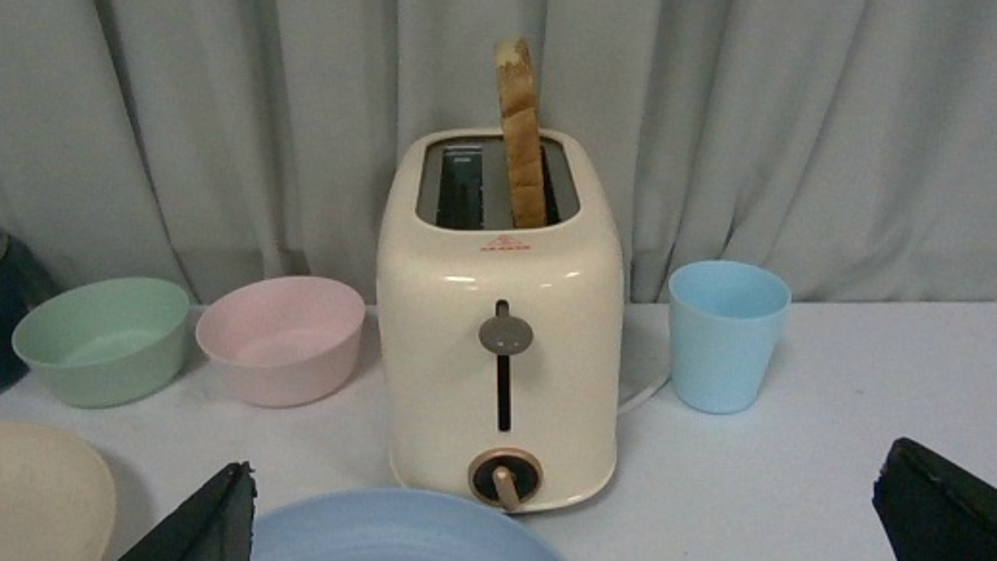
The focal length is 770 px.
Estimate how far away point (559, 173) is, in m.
0.458
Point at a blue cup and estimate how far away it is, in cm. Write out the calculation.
Location: (713, 367)
Opposite edges: (729, 262), (729, 412)
Size in the image = 412 - 262 = 150 px
True size ≈ 10.0 cm
Depth = focal length · true size / size in the image = 770 · 10.0 / 150 = 51.3 cm
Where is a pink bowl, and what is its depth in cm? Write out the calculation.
Location: (283, 339)
Opposite edges: (198, 341), (360, 341)
Size in the image = 360 - 198 = 162 px
True size ≈ 11.1 cm
Depth = focal length · true size / size in the image = 770 · 11.1 / 162 = 52.8 cm
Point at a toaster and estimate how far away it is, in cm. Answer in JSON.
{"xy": [500, 316], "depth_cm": 34.7}
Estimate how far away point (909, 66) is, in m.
0.501
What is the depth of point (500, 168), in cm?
47.7
